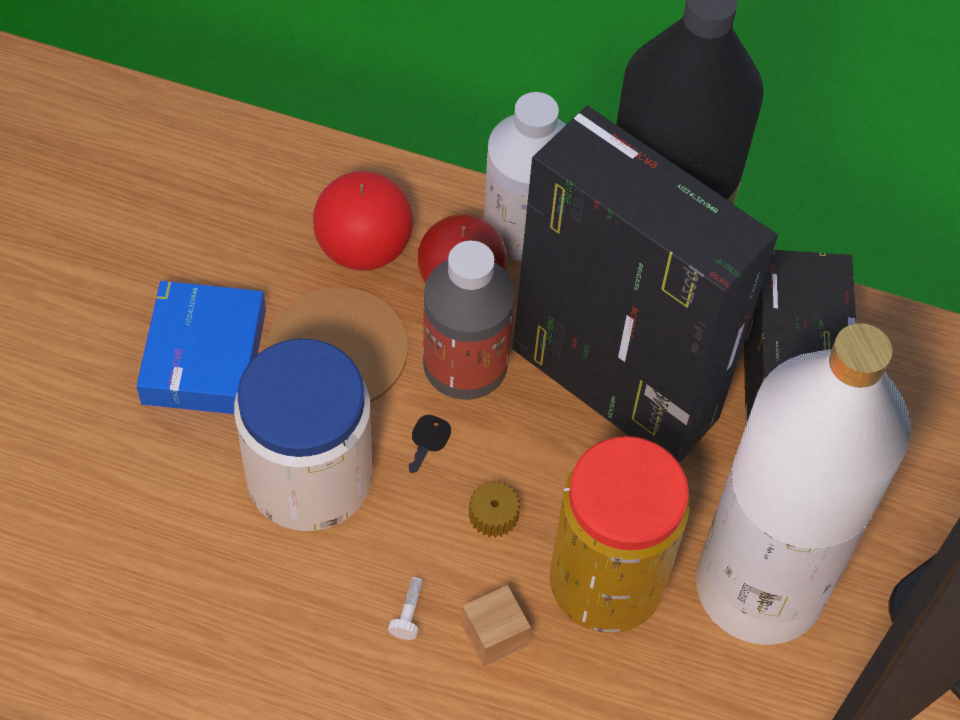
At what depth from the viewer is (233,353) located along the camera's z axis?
1238 millimetres

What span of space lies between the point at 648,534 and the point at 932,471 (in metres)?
0.290

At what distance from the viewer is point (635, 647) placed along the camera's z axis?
116.8cm

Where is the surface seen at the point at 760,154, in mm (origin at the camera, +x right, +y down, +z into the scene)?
(387, -283, 2445)

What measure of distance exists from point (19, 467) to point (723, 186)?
51.4 centimetres

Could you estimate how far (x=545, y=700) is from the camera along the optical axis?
114.7cm

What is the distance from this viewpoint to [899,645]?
752 millimetres

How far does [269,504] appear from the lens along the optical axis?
117.5 cm

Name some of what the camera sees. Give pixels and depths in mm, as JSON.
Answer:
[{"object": "key", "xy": [428, 438], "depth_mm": 1237}, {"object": "bolt", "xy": [405, 620], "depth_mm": 1151}]

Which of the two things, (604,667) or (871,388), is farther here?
(604,667)

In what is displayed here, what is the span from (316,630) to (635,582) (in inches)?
8.63

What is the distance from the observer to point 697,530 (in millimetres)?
1212

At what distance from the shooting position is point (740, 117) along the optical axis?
108.9cm

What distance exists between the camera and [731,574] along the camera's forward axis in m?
1.112

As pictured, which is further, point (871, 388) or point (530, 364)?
point (530, 364)

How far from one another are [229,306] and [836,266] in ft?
1.402

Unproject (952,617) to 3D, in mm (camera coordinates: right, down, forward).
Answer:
(209, 114, 784)

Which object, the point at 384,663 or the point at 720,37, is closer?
the point at 720,37
